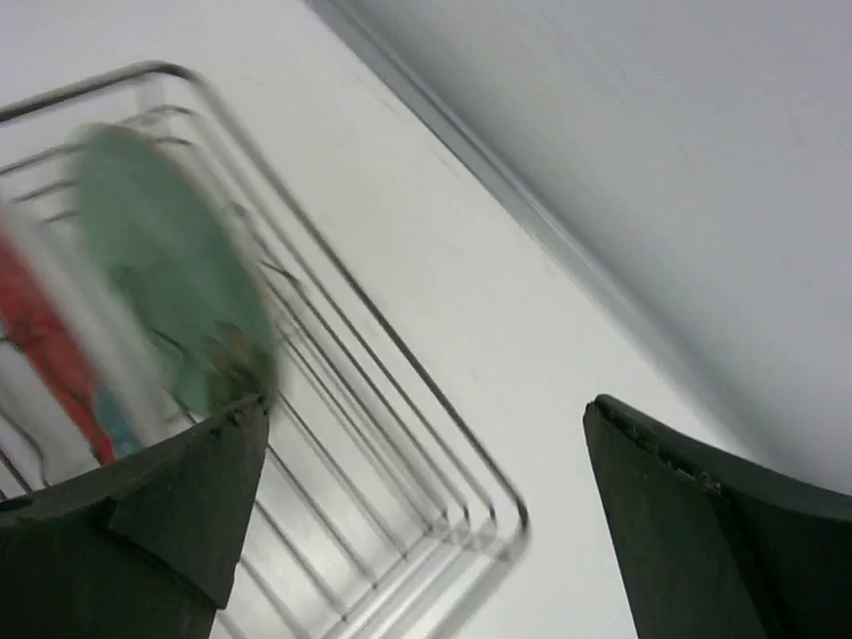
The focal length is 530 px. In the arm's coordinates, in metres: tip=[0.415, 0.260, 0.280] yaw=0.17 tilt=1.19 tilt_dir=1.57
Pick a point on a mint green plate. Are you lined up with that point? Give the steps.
Mint green plate: at (152, 229)
Where the gripper would land, going straight down: (286, 461)
Offset right in the picture ~ -0.100 m
Offset up in the picture ~ 0.120 m
Picture right, in the arm's axes = (cos(yaw), sin(yaw)) = (cos(0.17), sin(0.17)) = (0.986, 0.169)
Picture up, in the arm's axes = (-sin(yaw), cos(yaw)) = (-0.169, 0.986)
Move = offset right * picture right + offset up * picture up = -0.100 * (0.986, 0.169) + 0.120 * (-0.169, 0.986) = (-0.119, 0.101) m
New position = tip + move = (0.415, 0.260) + (-0.119, 0.101) = (0.296, 0.361) m
Distance to move = sqrt((-0.119)**2 + 0.101**2) = 0.156 m
Lined up (within 0.02 m)? 0.156 >= 0.02, so no
